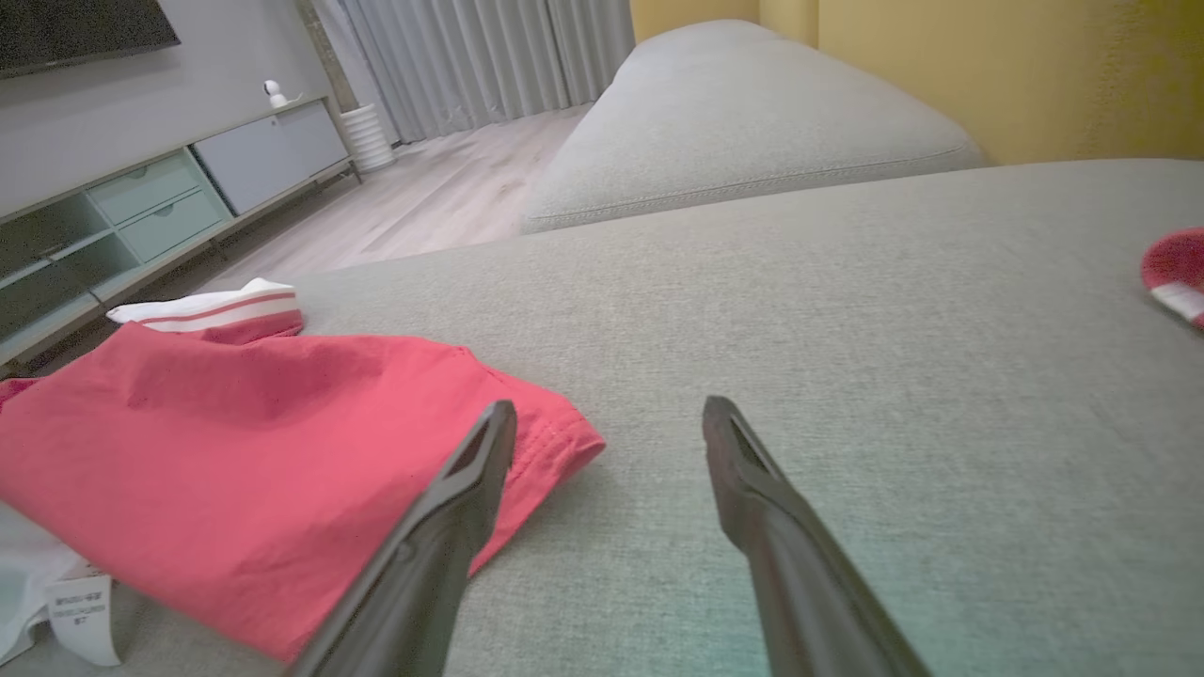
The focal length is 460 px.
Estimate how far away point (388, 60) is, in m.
3.313
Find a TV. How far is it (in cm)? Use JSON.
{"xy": [115, 29], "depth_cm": 174.2}
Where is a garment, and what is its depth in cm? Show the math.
Pixel: (223, 457)
Opposite edges: (199, 620), (342, 336)
Apparent size = √((342 − 199)² + (620 − 336)²) = 318 px
Actual size ≈ 12.9 cm
Depth = focal length × actual size / apparent size = 460 × 12.9 / 318 = 18.7 cm
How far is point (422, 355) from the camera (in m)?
0.223
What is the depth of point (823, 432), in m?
0.163
